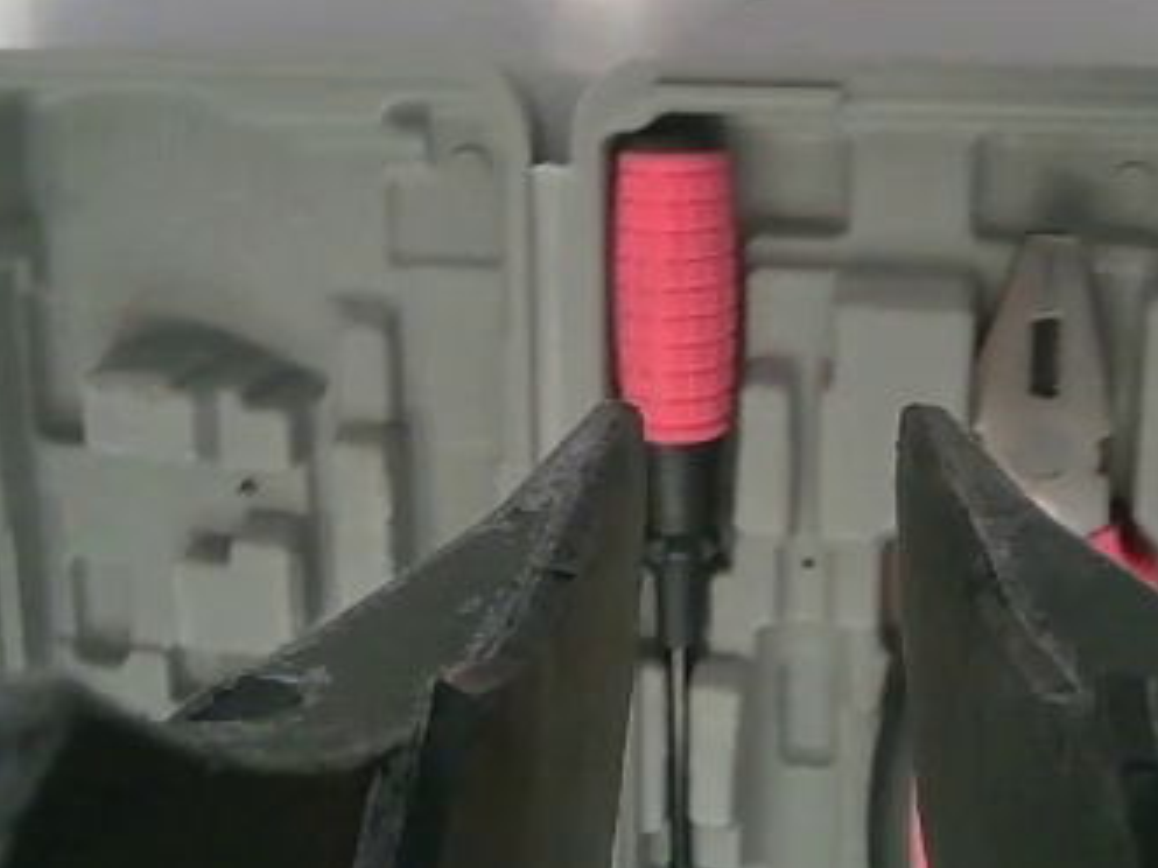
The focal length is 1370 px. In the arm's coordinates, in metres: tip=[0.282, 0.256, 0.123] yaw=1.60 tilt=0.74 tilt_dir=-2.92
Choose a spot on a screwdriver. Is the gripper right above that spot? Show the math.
Screwdriver: pixel (676, 274)
Spot straight below the gripper: (862, 271)
Gap right in the picture ≈ -0.032 m
Gap up in the picture ≈ 0.001 m
Picture right, in the arm's axes = (cos(yaw), sin(yaw)) = (cos(1.60), sin(1.60)) = (-0.029, 1.000)
Picture up, in the arm's axes = (-sin(yaw), cos(yaw)) = (-1.000, -0.029)
Move = gap right × picture right + gap up × picture up = -0.032 × (-0.029, 1.000) + 0.001 × (-1.000, -0.029) = (0.000, -0.032) m
Target = tip + move = (0.282, 0.256) + (0.000, -0.032) = (0.282, 0.224) m
Length of the move = √(0.000² + (-0.032)²) = 0.032 m
Lined up (within 0.02 m)? 0.032 ≥ 0.02, so no
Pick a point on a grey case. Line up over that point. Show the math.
Grey case: pixel (278, 323)
Spot straight below the gripper: (862, 271)
Gap right in the picture ≈ -0.119 m
Gap up in the picture ≈ -0.016 m
Picture right, in the arm's axes = (cos(yaw), sin(yaw)) = (cos(1.60), sin(1.60)) = (-0.029, 1.000)
Picture up, in the arm's axes = (-sin(yaw), cos(yaw)) = (-1.000, -0.029)
Move = gap right × picture right + gap up × picture up = -0.119 × (-0.029, 1.000) + (-0.016) × (-1.000, -0.029) = (0.019, -0.119) m
Target = tip + move = (0.282, 0.256) + (0.019, -0.119) = (0.301, 0.137) m
Length of the move = √(0.019² + (-0.119)²) = 0.121 m
Already lined up (within 0.02 m)? 0.121 ≥ 0.02, so no
